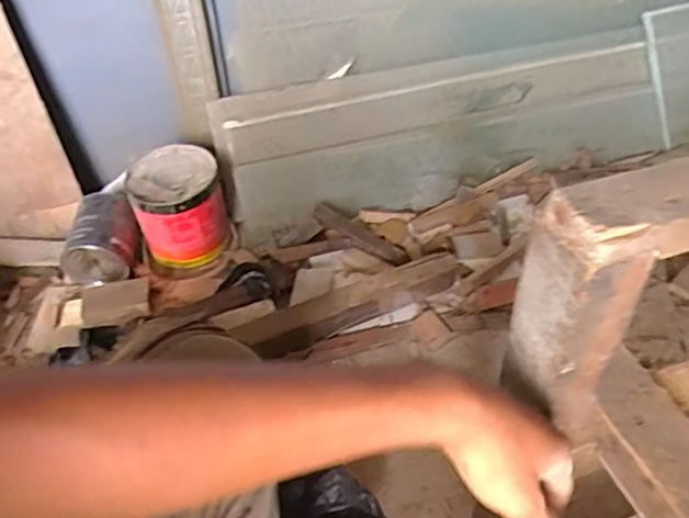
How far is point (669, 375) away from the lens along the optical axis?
492 mm

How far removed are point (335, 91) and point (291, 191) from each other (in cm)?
20.0

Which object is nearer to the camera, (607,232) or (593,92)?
(607,232)

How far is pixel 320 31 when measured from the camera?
1.118m

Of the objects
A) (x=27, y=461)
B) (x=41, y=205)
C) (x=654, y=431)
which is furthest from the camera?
(x=41, y=205)

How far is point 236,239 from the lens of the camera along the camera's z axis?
112.7 centimetres

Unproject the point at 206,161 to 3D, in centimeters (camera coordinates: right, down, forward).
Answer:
(-23.7, -16.7, 105.6)

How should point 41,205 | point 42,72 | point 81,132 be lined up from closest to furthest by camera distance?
point 41,205
point 42,72
point 81,132

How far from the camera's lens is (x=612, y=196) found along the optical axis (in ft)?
1.122

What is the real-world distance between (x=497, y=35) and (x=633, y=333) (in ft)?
2.053

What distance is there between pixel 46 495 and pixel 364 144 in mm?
965

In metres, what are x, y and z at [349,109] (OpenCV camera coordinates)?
(0.009, -0.277, 1.135)

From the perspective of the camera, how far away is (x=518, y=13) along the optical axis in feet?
3.907

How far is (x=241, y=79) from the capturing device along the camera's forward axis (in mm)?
1152

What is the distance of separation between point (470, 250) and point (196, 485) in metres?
0.876

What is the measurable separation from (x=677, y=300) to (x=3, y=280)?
1139 millimetres

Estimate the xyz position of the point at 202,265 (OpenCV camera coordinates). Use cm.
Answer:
(-25.4, 1.1, 109.5)

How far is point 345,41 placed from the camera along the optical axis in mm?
1124

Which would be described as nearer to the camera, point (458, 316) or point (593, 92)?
point (458, 316)

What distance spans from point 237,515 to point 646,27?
124.7 cm

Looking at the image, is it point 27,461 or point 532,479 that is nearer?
point 27,461

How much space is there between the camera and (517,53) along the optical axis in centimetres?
122.5

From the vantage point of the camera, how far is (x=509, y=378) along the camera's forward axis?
0.460 metres
